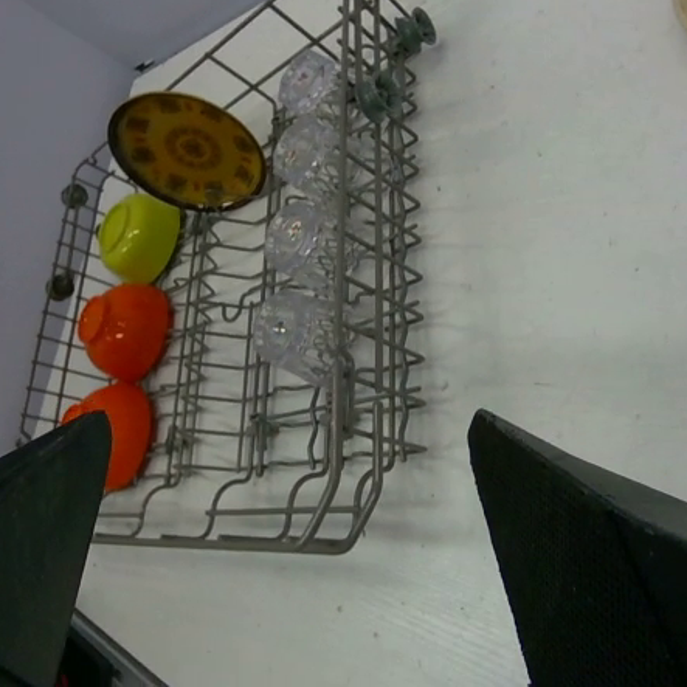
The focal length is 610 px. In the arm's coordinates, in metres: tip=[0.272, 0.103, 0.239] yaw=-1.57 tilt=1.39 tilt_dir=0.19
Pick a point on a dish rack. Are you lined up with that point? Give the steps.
Dish rack: pixel (270, 462)
Going straight down, the gripper lands at: (624, 496)
Offset right in the image ≈ -0.242 m
Offset up in the image ≈ 0.051 m
Image right, in the arm's axes = (cos(yaw), sin(yaw)) = (cos(-1.57), sin(-1.57)) = (0.001, -1.000)
Image up, in the arm's axes = (-sin(yaw), cos(yaw)) = (1.000, 0.001)
Move = offset right * image right + offset up * image up = -0.242 * (0.001, -1.000) + 0.051 * (1.000, 0.001) = (0.051, 0.242) m
Target = tip + move = (0.272, 0.103) + (0.051, 0.242) = (0.323, 0.345) m
Distance to move = sqrt(0.051^2 + 0.242^2) = 0.247 m
Lined up (within 0.02 m)? 0.247 >= 0.02, so no
